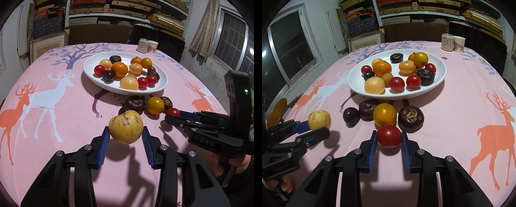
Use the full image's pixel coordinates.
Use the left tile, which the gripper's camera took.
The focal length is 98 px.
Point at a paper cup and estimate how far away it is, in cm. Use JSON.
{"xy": [153, 47], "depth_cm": 52.8}
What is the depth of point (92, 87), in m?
0.235
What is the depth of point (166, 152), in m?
0.069
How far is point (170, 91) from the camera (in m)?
0.287
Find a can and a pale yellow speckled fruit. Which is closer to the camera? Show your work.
Can: at (143, 46), depth ≈ 50.5 cm
Pale yellow speckled fruit: at (126, 127), depth ≈ 10.1 cm
Comparison: 10.1 < 50.5
Answer: pale yellow speckled fruit
